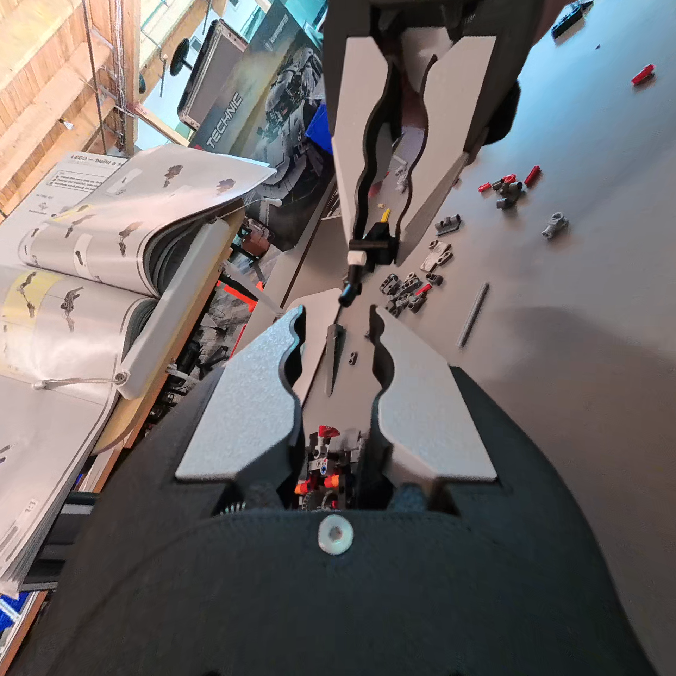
What's the extra depth of the point at column 198, row 354 beyond the point at column 188, row 324? In m, please. 2.820
What's the extra depth of the point at column 27, row 60 beyond the point at column 83, row 205? In m, please. 2.849
What's the extra depth of the point at column 44, row 562 beyond the point at column 342, row 456? In m, please. 0.330
What is the distance between the point at column 342, row 456 and the point at column 188, row 324, measured point to point? In m, please. 0.215
